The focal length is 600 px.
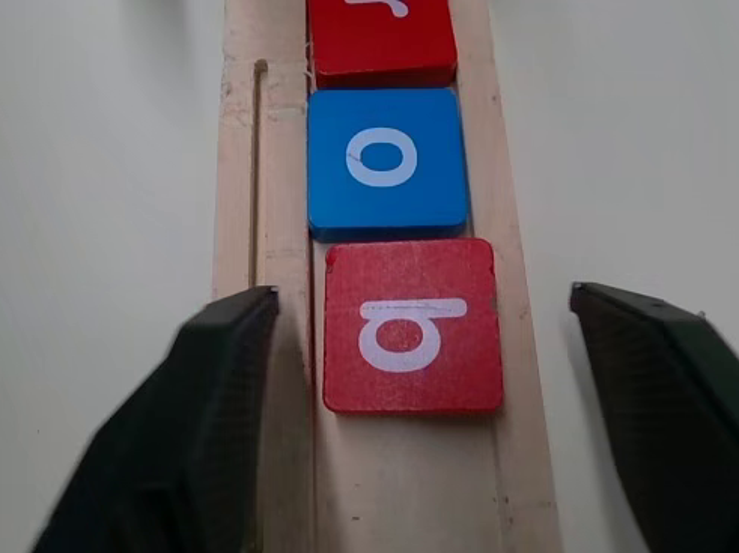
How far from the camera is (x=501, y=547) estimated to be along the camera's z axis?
0.322 ft

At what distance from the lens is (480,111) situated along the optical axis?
121 millimetres

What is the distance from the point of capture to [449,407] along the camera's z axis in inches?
3.77

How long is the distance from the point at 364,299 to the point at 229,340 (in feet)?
0.089

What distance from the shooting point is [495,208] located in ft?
0.381

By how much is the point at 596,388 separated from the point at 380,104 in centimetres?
6.6

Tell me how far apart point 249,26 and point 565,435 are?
0.345 ft

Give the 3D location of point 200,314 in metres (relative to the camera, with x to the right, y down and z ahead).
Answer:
(-0.027, 0.006, 0.094)

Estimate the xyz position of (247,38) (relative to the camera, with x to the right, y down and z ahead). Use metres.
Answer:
(-0.026, -0.052, 0.126)

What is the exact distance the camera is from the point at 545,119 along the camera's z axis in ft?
0.421

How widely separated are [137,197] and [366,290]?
0.189 feet

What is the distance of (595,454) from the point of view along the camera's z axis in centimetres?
10.5

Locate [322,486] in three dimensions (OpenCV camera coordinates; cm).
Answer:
(-0.8, 3.5, 10.0)

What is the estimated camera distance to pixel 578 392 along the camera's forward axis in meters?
0.109

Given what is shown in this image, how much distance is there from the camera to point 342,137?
11.1 centimetres

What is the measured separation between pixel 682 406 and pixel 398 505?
0.160 feet

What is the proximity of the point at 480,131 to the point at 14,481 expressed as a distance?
0.111 m

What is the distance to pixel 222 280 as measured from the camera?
0.367 ft
